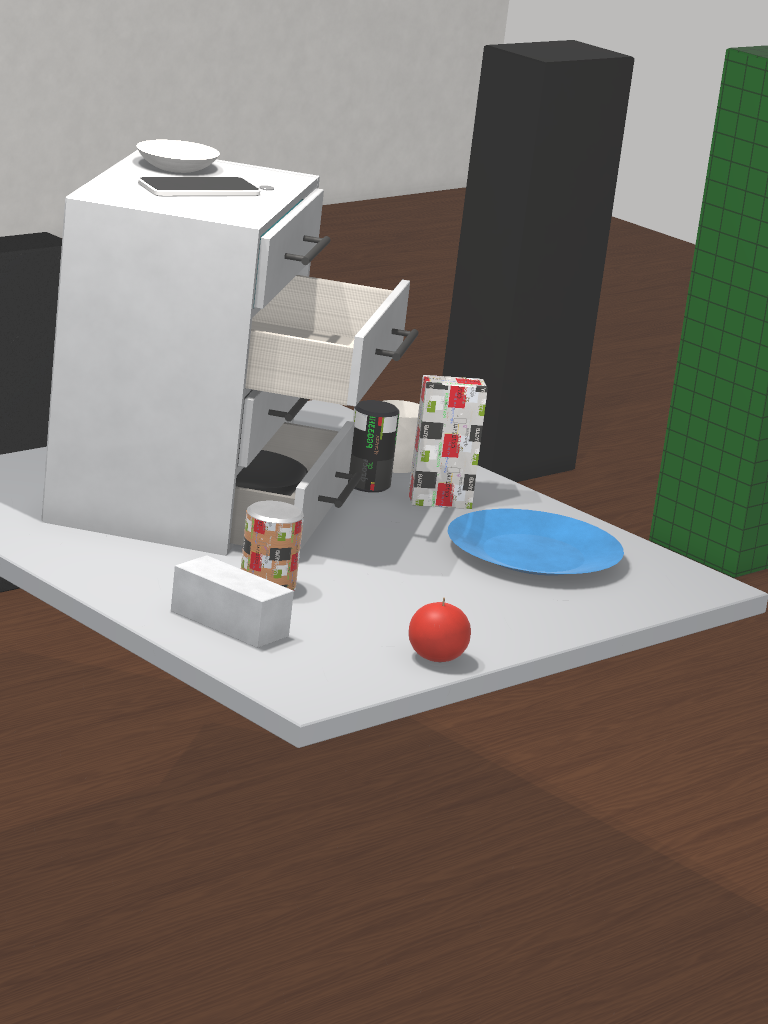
The depth of the box at (x=447, y=441) is 384 cm.
The plate at (x=535, y=541) sits 377 cm from the camera.
The can at (x=273, y=542) is at a depth of 344 cm.
From the viewpoint of this photo, the phone at (x=198, y=186) is 359 cm away.
The spot at pixel (x=13, y=837) is at a depth of 436 cm.
